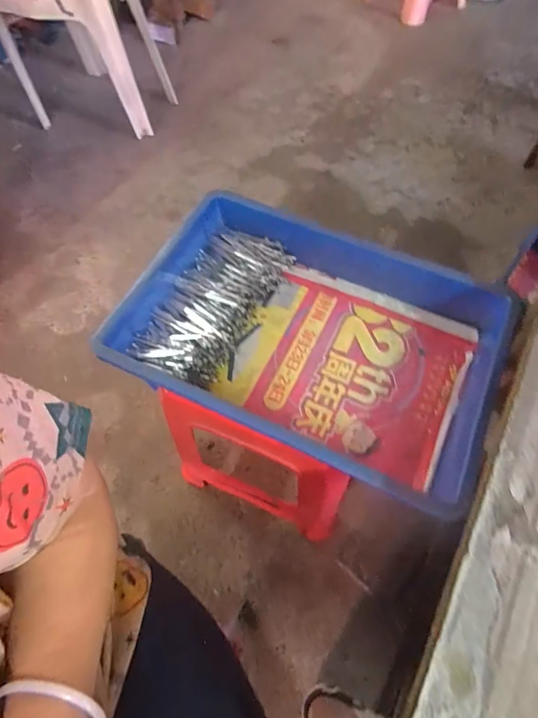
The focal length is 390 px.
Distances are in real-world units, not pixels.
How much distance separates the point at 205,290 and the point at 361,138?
1424 mm

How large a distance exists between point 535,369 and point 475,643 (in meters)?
0.213

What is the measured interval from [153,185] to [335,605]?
1386 millimetres

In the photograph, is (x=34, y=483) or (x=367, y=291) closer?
(x=34, y=483)

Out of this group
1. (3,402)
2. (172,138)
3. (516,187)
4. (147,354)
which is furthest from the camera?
(172,138)

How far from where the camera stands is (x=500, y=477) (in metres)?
0.282

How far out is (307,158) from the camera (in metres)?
1.459

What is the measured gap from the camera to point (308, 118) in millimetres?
1628

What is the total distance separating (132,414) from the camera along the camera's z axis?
100.0 centimetres

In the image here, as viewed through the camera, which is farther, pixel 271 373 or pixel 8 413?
pixel 271 373

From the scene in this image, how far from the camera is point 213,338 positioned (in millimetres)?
481

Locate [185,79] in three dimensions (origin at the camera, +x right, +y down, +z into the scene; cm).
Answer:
(-33.0, -111.7, 163.4)

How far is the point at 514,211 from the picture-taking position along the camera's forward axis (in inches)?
52.63

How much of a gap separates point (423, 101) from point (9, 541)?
1972 millimetres

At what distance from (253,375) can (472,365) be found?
0.283 metres

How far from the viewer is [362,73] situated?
177.9 centimetres

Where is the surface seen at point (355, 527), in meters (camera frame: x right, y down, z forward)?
(0.189, 0.370, 0.844)

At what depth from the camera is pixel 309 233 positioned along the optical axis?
21.40 inches

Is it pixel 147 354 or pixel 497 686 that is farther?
pixel 147 354

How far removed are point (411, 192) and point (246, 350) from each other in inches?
43.33

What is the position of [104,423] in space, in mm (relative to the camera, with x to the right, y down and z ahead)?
(-403, 160, 978)

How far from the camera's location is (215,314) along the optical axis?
1.646 feet

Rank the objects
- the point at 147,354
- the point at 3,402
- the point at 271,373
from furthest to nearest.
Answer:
the point at 271,373, the point at 147,354, the point at 3,402
